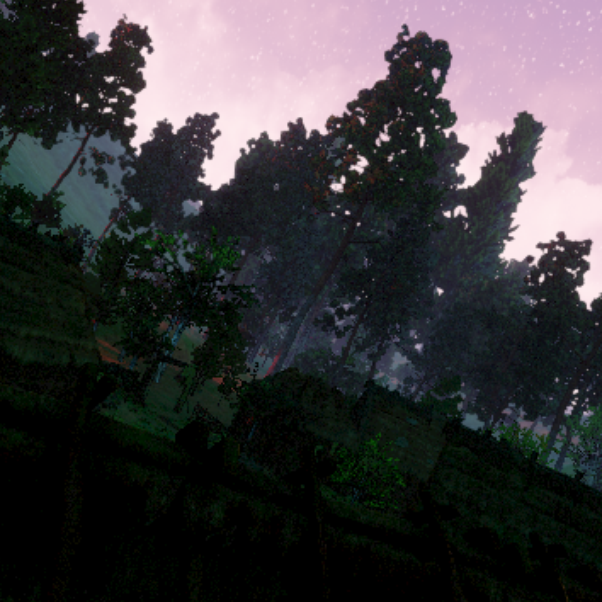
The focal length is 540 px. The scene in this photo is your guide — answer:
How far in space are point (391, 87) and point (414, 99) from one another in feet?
14.8

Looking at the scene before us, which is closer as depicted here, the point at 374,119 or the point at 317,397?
the point at 317,397

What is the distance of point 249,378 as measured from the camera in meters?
72.7

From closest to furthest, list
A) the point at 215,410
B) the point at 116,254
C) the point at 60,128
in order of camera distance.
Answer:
the point at 215,410, the point at 116,254, the point at 60,128

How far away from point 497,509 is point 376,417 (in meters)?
20.1

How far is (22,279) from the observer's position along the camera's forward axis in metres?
21.8

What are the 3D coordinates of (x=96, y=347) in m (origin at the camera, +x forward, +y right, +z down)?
(25.08, -9.87, 2.24)

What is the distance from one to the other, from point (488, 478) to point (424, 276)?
60.1m

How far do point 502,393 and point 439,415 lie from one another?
1581 inches

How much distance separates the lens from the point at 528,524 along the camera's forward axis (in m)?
22.9

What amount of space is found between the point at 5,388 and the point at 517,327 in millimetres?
83184

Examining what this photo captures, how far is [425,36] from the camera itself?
250 feet

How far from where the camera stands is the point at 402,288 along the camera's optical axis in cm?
7456

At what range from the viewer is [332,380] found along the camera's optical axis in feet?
265

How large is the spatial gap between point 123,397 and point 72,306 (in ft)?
36.2

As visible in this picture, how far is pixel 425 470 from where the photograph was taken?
41667 mm

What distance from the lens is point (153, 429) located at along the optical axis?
3129 centimetres

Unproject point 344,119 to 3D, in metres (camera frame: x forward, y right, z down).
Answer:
(75.44, 5.61, -24.98)

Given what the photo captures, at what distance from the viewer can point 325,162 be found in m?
78.7

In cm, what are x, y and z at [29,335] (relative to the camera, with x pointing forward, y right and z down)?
(2108, -1116, 144)

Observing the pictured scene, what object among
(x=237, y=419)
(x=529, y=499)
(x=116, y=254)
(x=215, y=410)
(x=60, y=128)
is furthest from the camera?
(x=60, y=128)

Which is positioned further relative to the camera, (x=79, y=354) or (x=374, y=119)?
(x=374, y=119)
